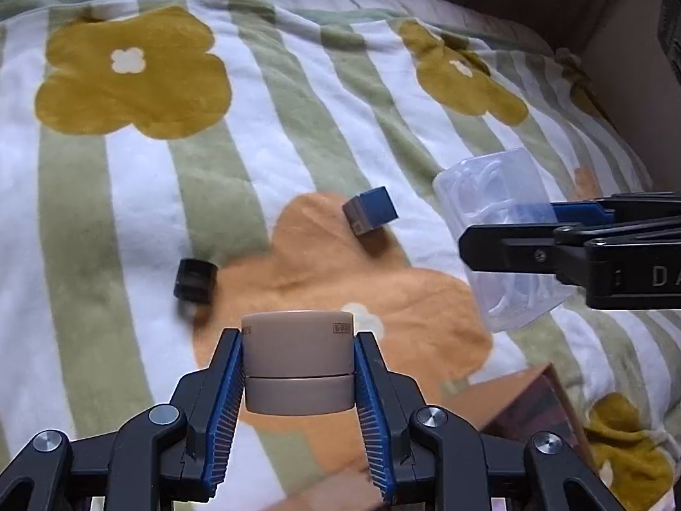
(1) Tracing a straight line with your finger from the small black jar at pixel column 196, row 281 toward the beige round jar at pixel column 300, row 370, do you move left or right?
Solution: right
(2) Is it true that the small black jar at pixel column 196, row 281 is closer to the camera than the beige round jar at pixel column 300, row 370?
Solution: no
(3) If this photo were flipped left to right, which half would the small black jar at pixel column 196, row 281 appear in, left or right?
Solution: right
